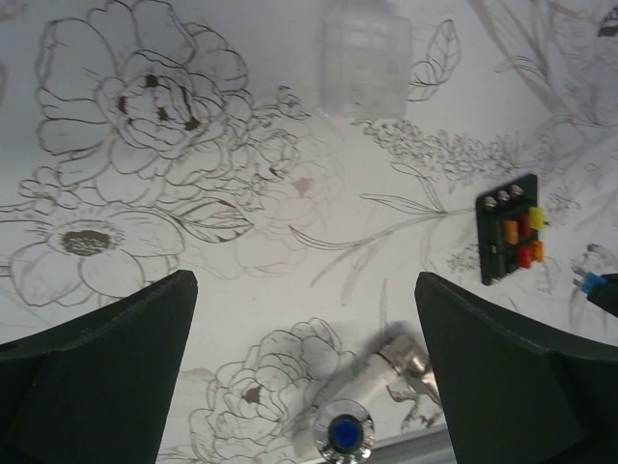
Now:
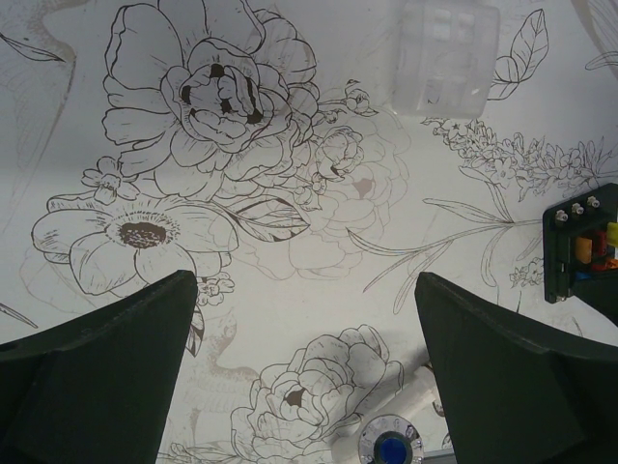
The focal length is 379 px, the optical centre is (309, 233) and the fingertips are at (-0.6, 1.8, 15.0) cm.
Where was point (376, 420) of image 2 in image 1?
[328, 406]
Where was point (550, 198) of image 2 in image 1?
[477, 188]
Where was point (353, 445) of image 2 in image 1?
[311, 434]
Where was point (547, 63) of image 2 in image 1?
[460, 67]
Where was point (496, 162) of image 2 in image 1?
[425, 158]
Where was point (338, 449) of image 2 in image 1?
[299, 443]
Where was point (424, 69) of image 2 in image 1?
[348, 74]
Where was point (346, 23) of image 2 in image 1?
[272, 34]
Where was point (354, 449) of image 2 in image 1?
[312, 438]
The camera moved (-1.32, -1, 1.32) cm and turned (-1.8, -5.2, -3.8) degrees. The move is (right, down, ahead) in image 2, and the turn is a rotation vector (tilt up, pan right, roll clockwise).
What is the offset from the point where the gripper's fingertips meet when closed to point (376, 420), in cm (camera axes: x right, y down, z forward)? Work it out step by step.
Same point in image 1: (328, 406)
Lens distortion: small
With the camera's turn undone = (328, 406) rotated by (1.8, 5.2, 3.8) degrees = (351, 395)
Shift in x = 351 - 376 = -25 px
Pixels from centre = 351 - 309 = 42 px
Depth = (focal length * move right - pixels from centre * move ahead) / shift = (379 * (-1.32) - 42 * 1.32) / (-25) = (-500.28 - 55.44) / (-25) = -555.72 / (-25) = 22.2 cm
Right of the camera = (x - centre x) * depth / focal length = (376 - 309) * 22.2 / 379 = 3.9 cm
Down from the camera = (y - centre y) * depth / focal length = (420 - 233) * 22.2 / 379 = 11.0 cm
From the fingertips = (right, down, depth) - fingertips = (3.9, 11.0, 22.2) - (-0.6, 1.8, 15.0) = (4.5, 9.2, 7.2) cm
Would the fingertips close on that exact spot? no
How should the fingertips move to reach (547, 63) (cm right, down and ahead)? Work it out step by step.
Same point in image 1: (460, 67)
Lens distortion: small
With the camera's turn undone = (460, 67) rotated by (1.8, 5.2, 3.8) degrees = (516, 57)
Shift in x = 516 - 547 = -31 px
Pixels from centre = 516 - 309 = 207 px
Depth = (focal length * move right - pixels from centre * move ahead) / shift = (379 * (-1.32) - 207 * 1.32) / (-31) = (-500.28 - 273.24) / (-31) = -773.52 / (-31) = 25.0 cm
Right of the camera ~ 15.9 cm
Down from the camera ~ -11.3 cm
From the fingertips = (right, down, depth) - fingertips = (15.9, -11.3, 25.0) - (-0.6, 1.8, 15.0) = (16.5, -13.1, 10.0) cm
Would the fingertips close on that exact spot? no
